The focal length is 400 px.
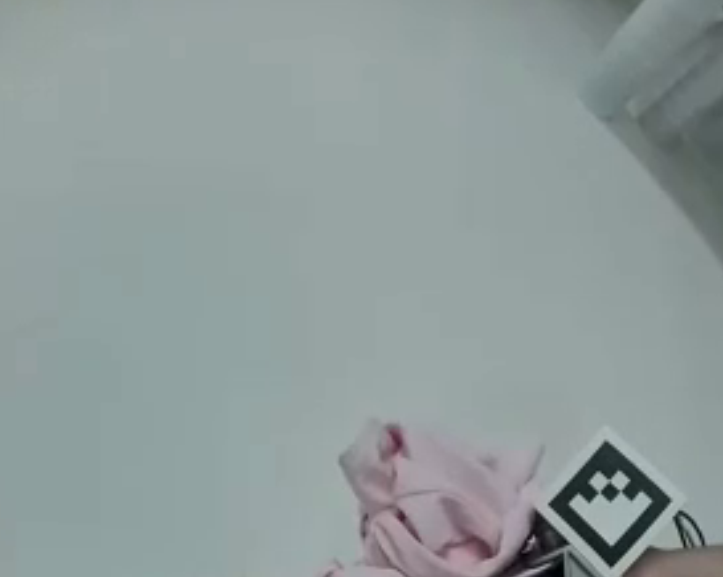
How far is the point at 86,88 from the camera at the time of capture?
2.536 ft

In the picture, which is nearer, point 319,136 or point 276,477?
point 276,477

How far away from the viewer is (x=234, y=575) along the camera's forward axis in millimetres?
497

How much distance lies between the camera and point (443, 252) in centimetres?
77.5

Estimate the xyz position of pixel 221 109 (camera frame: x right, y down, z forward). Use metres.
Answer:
(-0.269, -0.380, 0.797)

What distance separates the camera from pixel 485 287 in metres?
0.771

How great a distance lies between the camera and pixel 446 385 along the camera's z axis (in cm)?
68.7

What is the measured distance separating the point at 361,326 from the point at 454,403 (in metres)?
0.208

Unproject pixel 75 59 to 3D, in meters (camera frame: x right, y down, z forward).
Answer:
(-0.637, -0.603, 0.802)

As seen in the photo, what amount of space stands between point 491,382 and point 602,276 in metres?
0.374

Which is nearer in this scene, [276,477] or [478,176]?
[276,477]

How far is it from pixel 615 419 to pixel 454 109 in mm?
723

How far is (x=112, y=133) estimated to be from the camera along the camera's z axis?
29.09 inches

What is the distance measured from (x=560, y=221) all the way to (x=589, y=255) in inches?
3.71

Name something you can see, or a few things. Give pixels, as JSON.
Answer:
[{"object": "garment", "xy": [433, 517]}]

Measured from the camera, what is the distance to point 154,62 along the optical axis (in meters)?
0.823

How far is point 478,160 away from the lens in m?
0.872

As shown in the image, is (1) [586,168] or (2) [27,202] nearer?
(2) [27,202]
